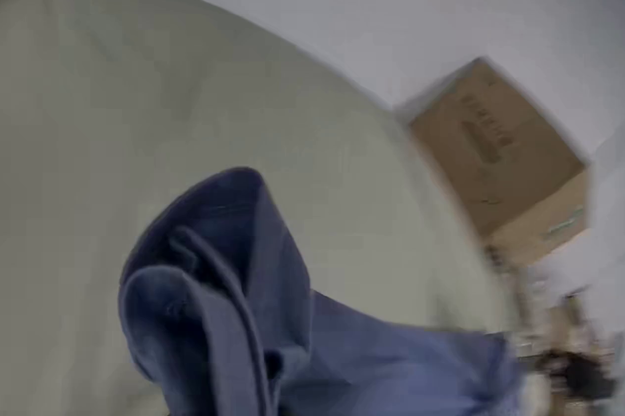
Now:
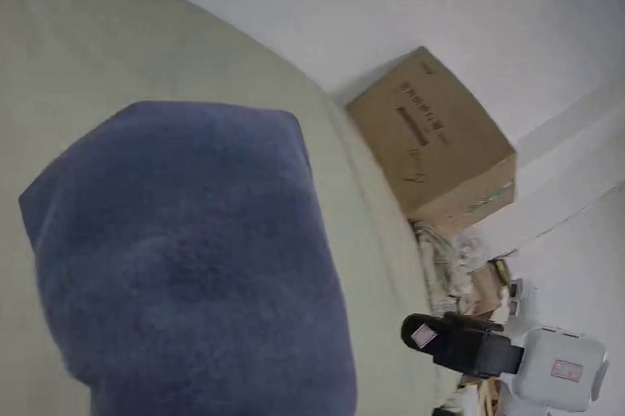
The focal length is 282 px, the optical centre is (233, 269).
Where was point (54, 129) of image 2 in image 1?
[44, 123]
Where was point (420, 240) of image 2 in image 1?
[500, 270]
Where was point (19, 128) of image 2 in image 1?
[10, 123]
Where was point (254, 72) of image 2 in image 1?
[301, 81]
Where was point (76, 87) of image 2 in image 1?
[82, 86]
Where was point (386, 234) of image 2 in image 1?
[456, 262]
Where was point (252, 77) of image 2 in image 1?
[297, 85]
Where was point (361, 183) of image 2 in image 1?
[426, 203]
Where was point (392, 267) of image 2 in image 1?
[462, 301]
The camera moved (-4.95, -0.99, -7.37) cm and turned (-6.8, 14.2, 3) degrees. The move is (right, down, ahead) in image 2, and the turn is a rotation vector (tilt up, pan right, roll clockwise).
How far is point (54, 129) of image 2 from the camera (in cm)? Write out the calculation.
In image 1: (44, 123)
Lens distortion: too large to triangulate
Depth by eye ≈ 19.9 cm
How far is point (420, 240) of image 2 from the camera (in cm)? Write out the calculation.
In image 1: (500, 270)
Lens distortion: too large to triangulate
Depth by eye ≈ 83.3 cm
